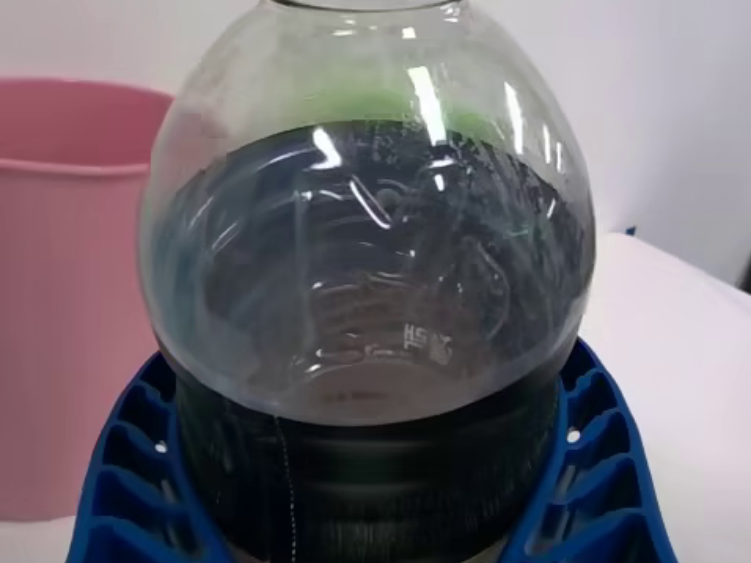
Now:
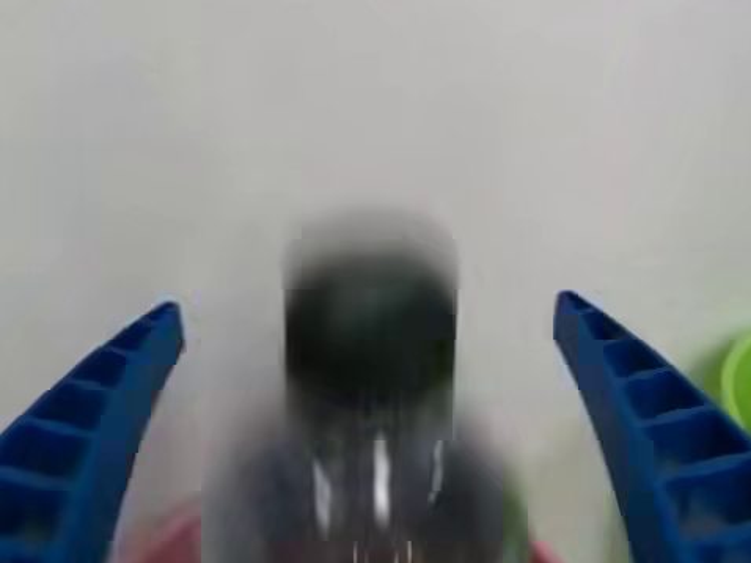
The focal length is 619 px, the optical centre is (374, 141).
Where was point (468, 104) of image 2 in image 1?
out of view
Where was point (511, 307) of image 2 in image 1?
[210, 19]
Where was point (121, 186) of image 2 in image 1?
out of view
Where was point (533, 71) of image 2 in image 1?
out of view
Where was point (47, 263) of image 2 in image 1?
out of view
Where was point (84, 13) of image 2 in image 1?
out of view
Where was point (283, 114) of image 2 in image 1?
out of view
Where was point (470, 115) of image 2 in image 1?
out of view
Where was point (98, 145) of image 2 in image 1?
out of view
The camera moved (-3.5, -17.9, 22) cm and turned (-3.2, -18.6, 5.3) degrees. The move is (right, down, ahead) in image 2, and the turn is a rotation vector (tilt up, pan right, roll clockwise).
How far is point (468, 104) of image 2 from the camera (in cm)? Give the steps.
In image 1: out of view, so can't triangulate
Depth ≈ 21.1 cm
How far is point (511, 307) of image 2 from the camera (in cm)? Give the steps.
In image 1: (210, 19)
Lens distortion: small
With the camera's turn undone = (210, 19) rotated by (3.2, 18.6, -5.3) degrees = (402, -7)
Disparity in y = -7 − 307 = -314 px
Pixels from centre = -7 − 141 = -148 px
Depth = (focal length × move down − pixels from centre × move ahead) ÷ disparity = (619 × (-17.9) − (-148) × 22) ÷ (-314) = (-11080.1 − (-3256)) ÷ (-314) = -7824.1 ÷ (-314) = 24.9 cm
